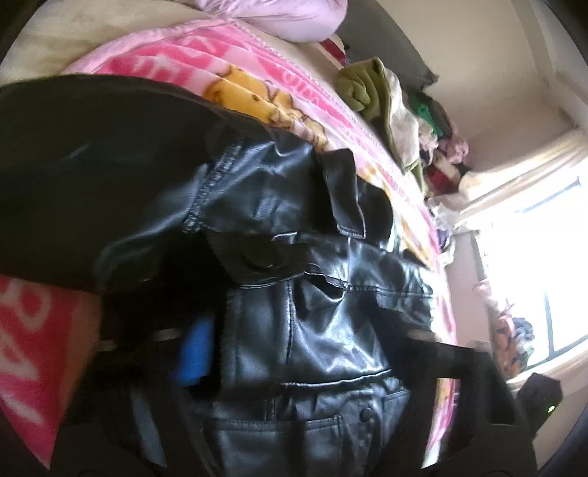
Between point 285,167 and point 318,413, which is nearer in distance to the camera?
point 318,413

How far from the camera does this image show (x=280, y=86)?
1.052 feet

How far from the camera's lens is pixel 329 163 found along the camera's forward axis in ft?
0.883

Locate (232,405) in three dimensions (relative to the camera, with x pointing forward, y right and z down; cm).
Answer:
(10.6, -3.8, 10.5)

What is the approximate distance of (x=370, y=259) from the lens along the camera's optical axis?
0.809ft

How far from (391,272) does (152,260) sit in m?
0.265

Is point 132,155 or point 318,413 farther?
point 318,413

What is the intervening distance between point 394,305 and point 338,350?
124 millimetres

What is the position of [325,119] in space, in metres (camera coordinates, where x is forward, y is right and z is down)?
(0.391, 0.061, -0.220)

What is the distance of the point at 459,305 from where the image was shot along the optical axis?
1.405m

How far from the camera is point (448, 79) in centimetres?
140.2

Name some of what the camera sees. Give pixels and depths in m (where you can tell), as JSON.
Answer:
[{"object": "black leather jacket", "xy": [312, 312], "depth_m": 0.179}, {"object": "bright window", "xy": [533, 275]}, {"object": "pink cartoon blanket", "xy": [257, 66], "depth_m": 0.285}]

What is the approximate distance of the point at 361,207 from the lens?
0.304 metres

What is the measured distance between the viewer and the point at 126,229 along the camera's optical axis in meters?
0.086

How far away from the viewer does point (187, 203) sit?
0.391ft

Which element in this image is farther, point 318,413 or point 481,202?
point 481,202

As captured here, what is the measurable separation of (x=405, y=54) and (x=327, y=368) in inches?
82.19

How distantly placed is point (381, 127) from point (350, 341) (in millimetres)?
825
